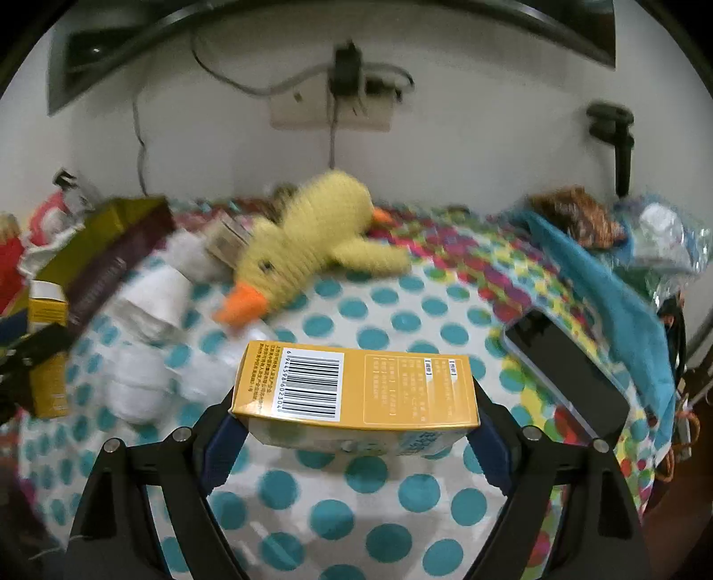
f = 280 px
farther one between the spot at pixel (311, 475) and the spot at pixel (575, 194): The spot at pixel (575, 194).
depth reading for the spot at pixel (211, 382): 14.0 cm.
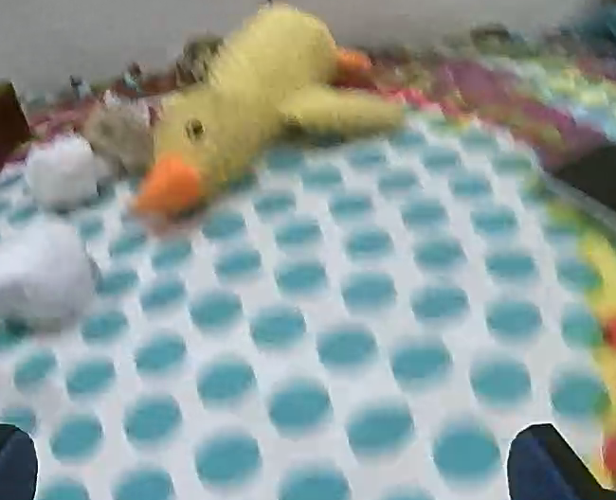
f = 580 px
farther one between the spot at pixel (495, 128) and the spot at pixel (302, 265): The spot at pixel (495, 128).
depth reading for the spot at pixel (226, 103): 33.0 cm.
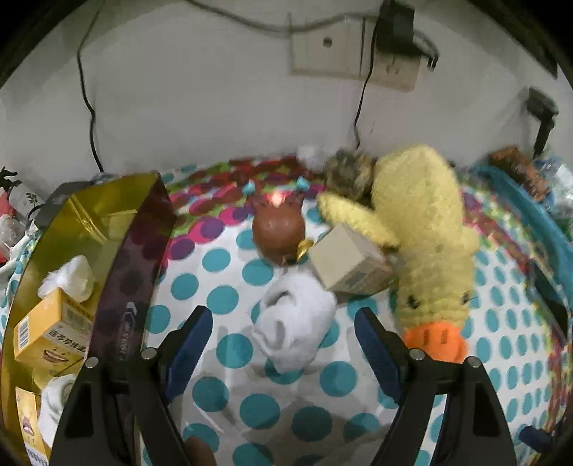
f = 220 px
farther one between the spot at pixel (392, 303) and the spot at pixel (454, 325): The spot at pixel (392, 303).
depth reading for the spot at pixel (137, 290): 13.2 cm.
